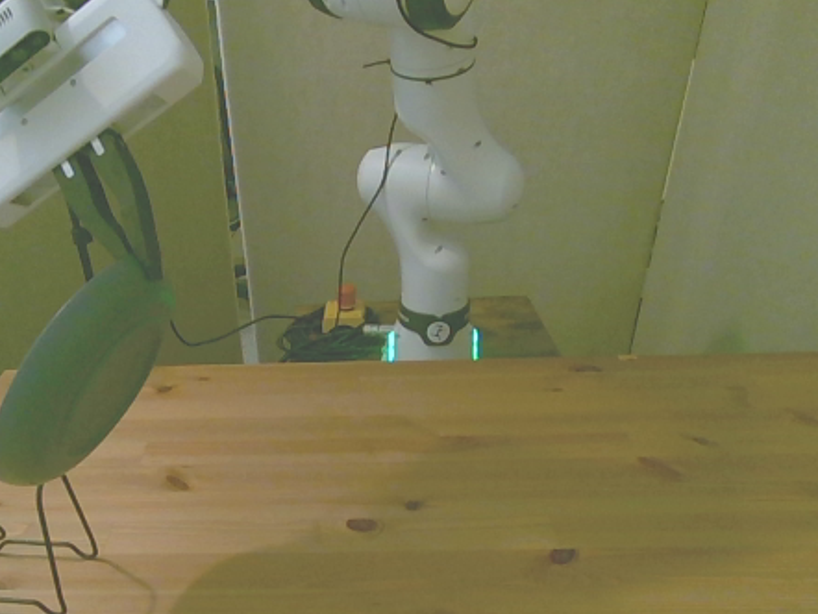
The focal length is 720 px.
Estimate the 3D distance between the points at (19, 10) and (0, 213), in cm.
13.3
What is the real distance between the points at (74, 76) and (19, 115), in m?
0.05
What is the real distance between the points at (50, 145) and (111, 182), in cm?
4.8
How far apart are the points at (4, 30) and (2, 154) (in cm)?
7.6
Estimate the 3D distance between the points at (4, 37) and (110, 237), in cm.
14.0
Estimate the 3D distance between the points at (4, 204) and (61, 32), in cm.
12.1
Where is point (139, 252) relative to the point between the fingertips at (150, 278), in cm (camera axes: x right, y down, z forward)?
-0.4, -1.5, -1.2
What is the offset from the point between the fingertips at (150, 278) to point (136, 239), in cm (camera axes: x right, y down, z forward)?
-0.7, -2.4, -1.3
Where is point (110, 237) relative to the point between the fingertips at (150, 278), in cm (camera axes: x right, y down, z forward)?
-2.6, -2.6, -0.8
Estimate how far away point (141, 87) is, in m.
0.46
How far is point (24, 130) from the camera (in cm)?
48.5
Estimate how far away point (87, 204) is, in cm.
48.7
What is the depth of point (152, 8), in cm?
45.2
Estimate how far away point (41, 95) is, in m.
0.48
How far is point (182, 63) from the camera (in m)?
0.45
